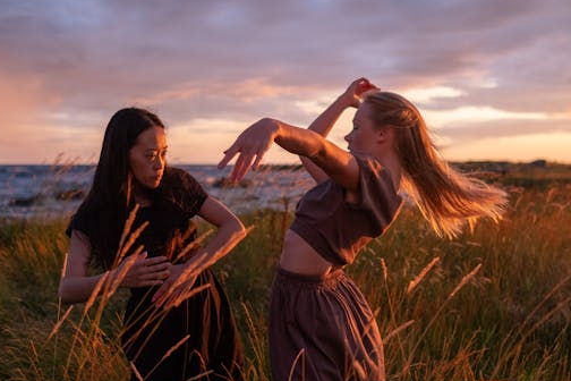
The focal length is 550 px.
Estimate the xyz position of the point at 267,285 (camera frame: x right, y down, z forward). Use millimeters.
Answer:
(-136, 746, 4336)

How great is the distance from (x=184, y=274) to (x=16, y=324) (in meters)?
2.89

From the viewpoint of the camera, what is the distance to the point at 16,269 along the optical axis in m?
5.43

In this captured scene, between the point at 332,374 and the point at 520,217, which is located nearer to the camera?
the point at 332,374

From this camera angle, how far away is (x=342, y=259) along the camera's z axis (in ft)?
6.59

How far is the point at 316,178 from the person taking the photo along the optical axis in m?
2.60

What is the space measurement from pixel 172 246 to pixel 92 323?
70 cm

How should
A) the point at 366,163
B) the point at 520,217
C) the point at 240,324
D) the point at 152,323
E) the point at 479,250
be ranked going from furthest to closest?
the point at 520,217, the point at 479,250, the point at 240,324, the point at 152,323, the point at 366,163

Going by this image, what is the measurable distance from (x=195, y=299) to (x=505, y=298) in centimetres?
257

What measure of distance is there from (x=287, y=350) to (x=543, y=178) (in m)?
20.5

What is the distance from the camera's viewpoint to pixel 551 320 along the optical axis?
12.2 feet

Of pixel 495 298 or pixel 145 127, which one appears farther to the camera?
pixel 495 298

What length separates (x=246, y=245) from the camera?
16.8ft

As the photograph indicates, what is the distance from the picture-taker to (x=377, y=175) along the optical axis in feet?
5.93

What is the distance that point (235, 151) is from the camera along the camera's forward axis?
1.44 metres

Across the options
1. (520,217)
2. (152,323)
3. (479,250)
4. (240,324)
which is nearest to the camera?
(152,323)

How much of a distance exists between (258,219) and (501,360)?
4435mm

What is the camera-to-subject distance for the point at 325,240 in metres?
1.97

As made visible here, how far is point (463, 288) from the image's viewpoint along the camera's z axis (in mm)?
4178

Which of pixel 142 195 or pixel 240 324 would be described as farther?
pixel 240 324

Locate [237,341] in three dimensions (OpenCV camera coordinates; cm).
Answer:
(-23, 73, 266)

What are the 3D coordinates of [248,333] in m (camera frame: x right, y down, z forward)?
(-0.24, 0.93, 3.56)

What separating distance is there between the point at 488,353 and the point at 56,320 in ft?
10.1
